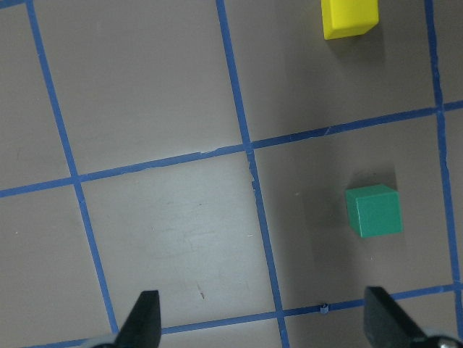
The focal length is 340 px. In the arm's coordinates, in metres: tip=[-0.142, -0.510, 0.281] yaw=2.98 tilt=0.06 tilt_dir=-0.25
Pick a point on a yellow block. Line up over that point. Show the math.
Yellow block: pixel (346, 17)
Going straight down, the gripper lands at: (256, 195)
Error right in the picture ≈ 0.097 m
Error up in the picture ≈ 0.200 m
Picture right, in the arm's axes = (cos(yaw), sin(yaw)) = (cos(2.98), sin(2.98)) = (-0.987, 0.161)
Picture up, in the arm's axes = (-sin(yaw), cos(yaw)) = (-0.161, -0.987)
Move = error right · picture right + error up · picture up = 0.097 · (-0.987, 0.161) + 0.200 · (-0.161, -0.987) = (-0.128, -0.182) m
Goal = tip + move = (-0.142, -0.510) + (-0.128, -0.182) = (-0.270, -0.692) m
Length of the move = √((-0.128)² + (-0.182)²) = 0.223 m
Lined up already (within 0.02 m)? 0.223 ≥ 0.02, so no
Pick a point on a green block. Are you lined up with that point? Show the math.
Green block: pixel (373, 206)
Going straight down, the gripper lands at: (256, 195)
Error right in the picture ≈ 0.135 m
Error up in the picture ≈ -0.006 m
Picture right, in the arm's axes = (cos(yaw), sin(yaw)) = (cos(2.98), sin(2.98)) = (-0.987, 0.161)
Picture up, in the arm's axes = (-sin(yaw), cos(yaw)) = (-0.161, -0.987)
Move = error right · picture right + error up · picture up = 0.135 · (-0.987, 0.161) + (-0.006) · (-0.161, -0.987) = (-0.132, 0.028) m
Goal = tip + move = (-0.142, -0.510) + (-0.132, 0.028) = (-0.274, -0.482) m
Length of the move = √((-0.132)² + 0.028²) = 0.135 m
Lined up (within 0.02 m)? 0.135 ≥ 0.02, so no
